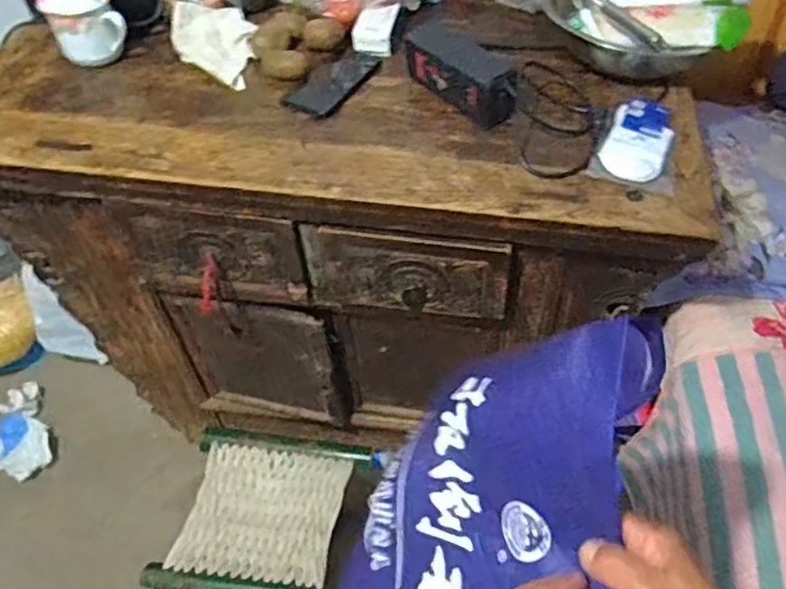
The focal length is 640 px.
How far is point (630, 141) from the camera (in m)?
0.856
